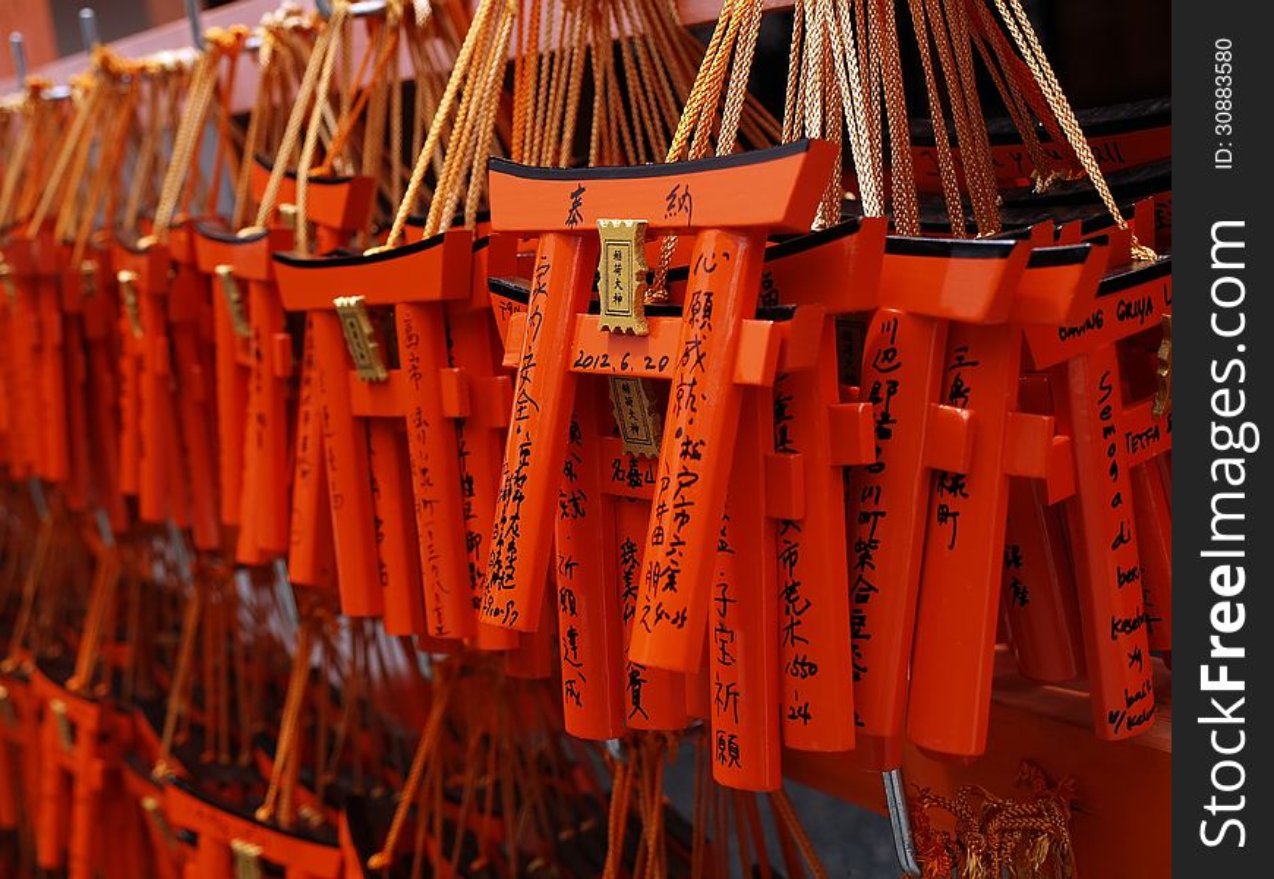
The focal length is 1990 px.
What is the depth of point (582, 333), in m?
0.626
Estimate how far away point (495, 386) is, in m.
0.740
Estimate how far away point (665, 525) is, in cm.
59.8
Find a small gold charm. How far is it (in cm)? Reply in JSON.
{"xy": [623, 276], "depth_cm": 60.8}
